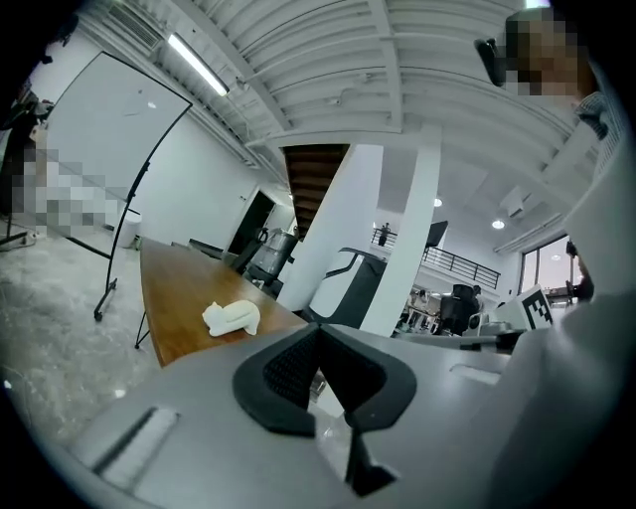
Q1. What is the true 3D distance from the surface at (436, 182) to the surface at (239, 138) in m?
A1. 3.82

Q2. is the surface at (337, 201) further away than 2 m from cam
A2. No.

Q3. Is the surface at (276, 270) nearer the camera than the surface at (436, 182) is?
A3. No.

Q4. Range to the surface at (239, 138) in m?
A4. 2.70

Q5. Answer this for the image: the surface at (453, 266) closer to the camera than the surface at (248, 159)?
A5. No.

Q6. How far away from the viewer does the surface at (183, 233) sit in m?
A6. 2.60

